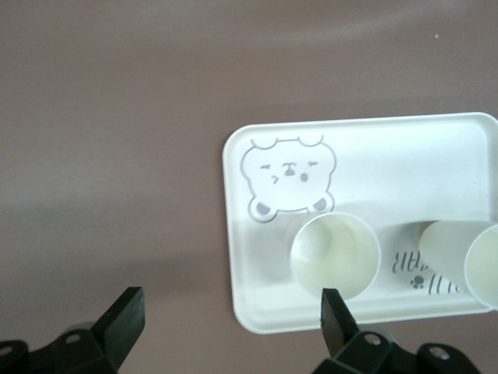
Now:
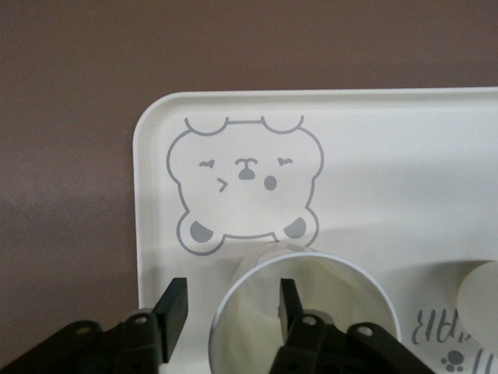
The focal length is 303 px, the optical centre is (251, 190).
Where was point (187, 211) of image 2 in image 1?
[254, 196]
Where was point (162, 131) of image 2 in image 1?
[237, 147]
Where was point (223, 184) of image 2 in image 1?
[276, 179]
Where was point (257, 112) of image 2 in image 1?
[295, 134]
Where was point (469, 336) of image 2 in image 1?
[427, 266]
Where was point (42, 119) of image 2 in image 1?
[162, 143]
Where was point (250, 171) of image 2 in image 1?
[292, 170]
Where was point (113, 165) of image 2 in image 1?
[207, 169]
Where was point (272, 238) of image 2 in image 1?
[306, 211]
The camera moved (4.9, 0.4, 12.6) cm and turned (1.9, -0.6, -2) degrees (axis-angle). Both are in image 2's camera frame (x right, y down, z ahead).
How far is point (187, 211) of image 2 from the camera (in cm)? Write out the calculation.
In image 1: (254, 196)
Lens distortion: small
Corrected for the turn = (254, 196) rotated by (-1.9, 0.6, 2) degrees = (257, 206)
Disparity in x = 257 − 187 = 70 px
Pixels from centre = 257 − 251 = 6 px
Depth = (focal length × move right − pixels from centre × move ahead) / disparity = (303 × 4.9 − 6 × 12.6) / 70 = (1484.7 − 75.6) / 70 = 1409.1 / 70 = 20.1 cm
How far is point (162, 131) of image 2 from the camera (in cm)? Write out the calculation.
In image 1: (237, 147)
Lens distortion: small
Corrected for the turn = (237, 147) rotated by (-1.9, 0.6, 2) degrees = (242, 157)
Disparity in x = 242 − 162 = 80 px
Pixels from centre = 242 − 251 = -9 px
Depth = (focal length × move right − pixels from centre × move ahead) / disparity = (303 × 4.9 − (-9) × 12.6) / 80 = (1484.7 − (-113.4)) / 80 = 1598.1 / 80 = 20.0 cm
